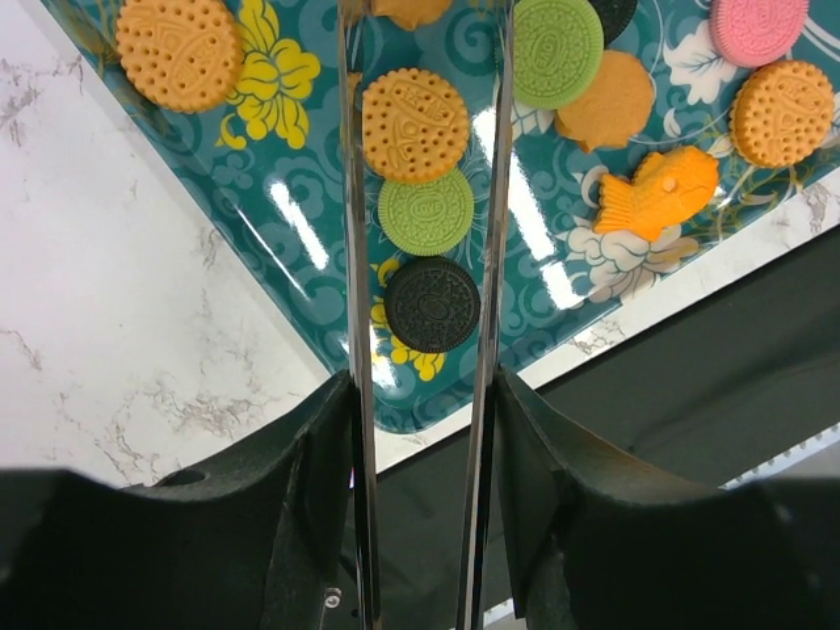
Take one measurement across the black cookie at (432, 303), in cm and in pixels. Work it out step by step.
Actual size ≈ 4.5 cm
Endpoints: (432, 257), (432, 352)
Apparent size = 352 - 257 = 95 px
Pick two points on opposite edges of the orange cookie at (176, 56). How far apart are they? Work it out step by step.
Actual size ≈ 4.6 cm
Endpoints: (121, 56), (242, 56)
Apparent size = 242 - 121 = 121 px
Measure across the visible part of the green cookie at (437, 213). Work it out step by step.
Actual size ≈ 4.3 cm
Endpoints: (381, 223), (473, 207)
Apparent size = sqrt((473 - 381)^2 + (223 - 207)^2) = 93 px
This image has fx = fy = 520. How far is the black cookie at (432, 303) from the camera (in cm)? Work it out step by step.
Depth = focal length * actual size / apparent size = 520 * 4.5 / 95 = 24.6 cm
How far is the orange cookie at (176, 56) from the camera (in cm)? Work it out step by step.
Depth = focal length * actual size / apparent size = 520 * 4.6 / 121 = 19.8 cm
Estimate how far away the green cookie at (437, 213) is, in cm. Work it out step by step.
Depth = focal length * actual size / apparent size = 520 * 4.3 / 93 = 24.0 cm
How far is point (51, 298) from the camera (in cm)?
23.6
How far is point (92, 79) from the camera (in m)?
0.213
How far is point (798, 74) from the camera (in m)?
0.234
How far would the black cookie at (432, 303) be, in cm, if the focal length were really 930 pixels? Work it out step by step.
Depth = focal length * actual size / apparent size = 930 * 4.5 / 95 = 44.1 cm
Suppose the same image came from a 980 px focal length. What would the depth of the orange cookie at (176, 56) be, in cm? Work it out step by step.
Depth = focal length * actual size / apparent size = 980 * 4.6 / 121 = 37.3 cm
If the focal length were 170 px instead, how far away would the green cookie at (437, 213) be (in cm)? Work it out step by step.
Depth = focal length * actual size / apparent size = 170 * 4.3 / 93 = 7.9 cm
